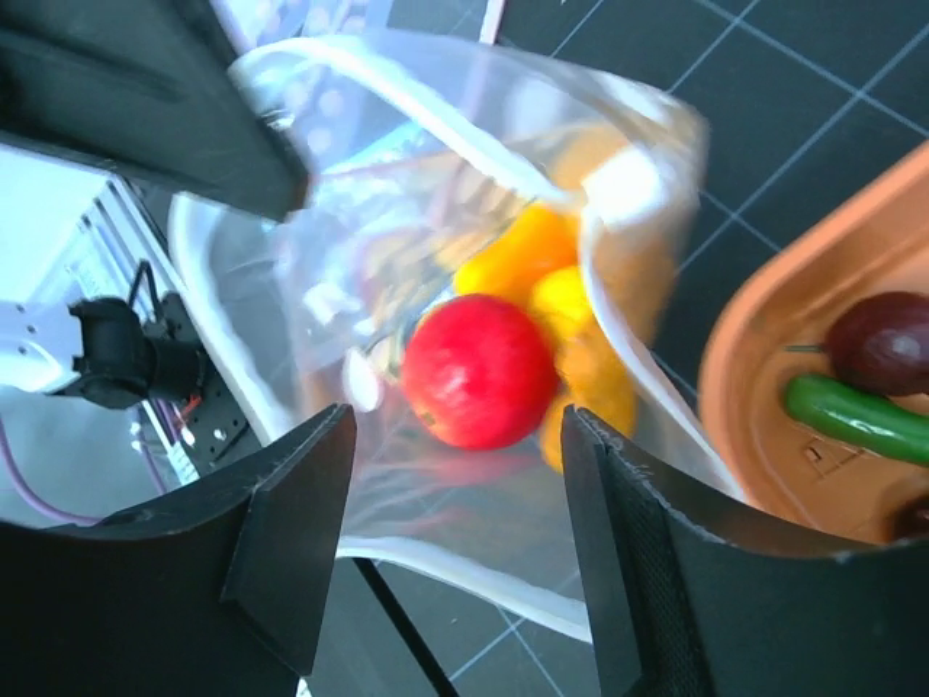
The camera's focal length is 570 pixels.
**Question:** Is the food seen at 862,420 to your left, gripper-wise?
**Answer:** No.

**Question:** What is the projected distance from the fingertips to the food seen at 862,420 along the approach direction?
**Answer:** The food seen at 862,420: 8.4 centimeters.

